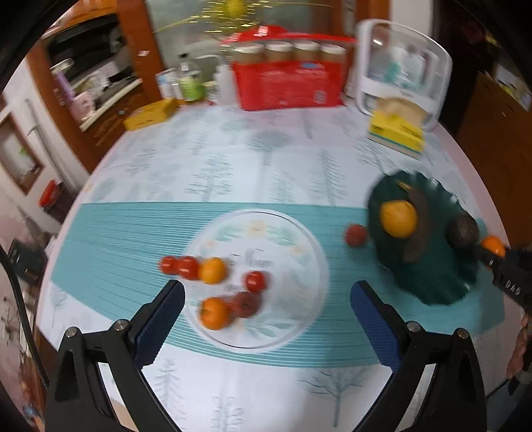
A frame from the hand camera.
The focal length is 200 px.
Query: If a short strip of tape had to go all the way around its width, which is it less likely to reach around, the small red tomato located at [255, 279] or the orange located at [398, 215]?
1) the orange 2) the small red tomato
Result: 1
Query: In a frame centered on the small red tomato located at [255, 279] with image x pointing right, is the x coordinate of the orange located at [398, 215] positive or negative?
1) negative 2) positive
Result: 2
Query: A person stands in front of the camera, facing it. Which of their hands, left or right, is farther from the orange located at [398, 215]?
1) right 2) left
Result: 1
